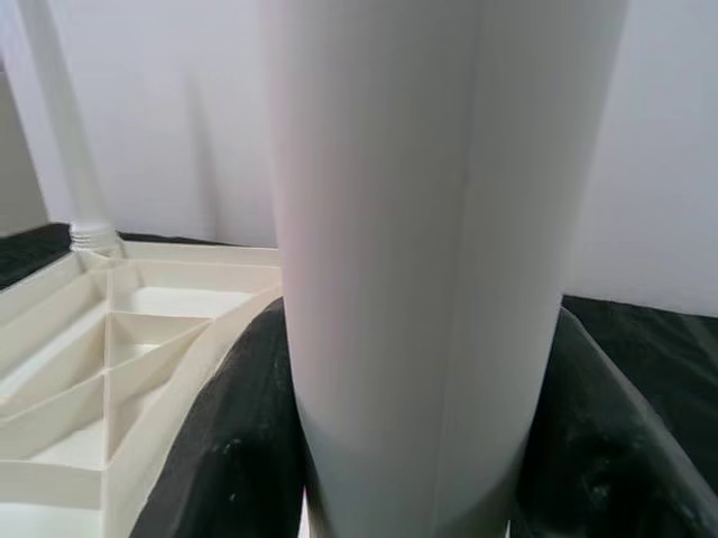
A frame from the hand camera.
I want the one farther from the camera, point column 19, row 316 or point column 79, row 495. Point column 19, row 316
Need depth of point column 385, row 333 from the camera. 5.4 cm
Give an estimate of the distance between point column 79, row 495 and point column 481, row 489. 26.2 cm
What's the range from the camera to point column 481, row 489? 6.0 cm
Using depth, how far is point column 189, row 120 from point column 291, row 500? 56.7 cm
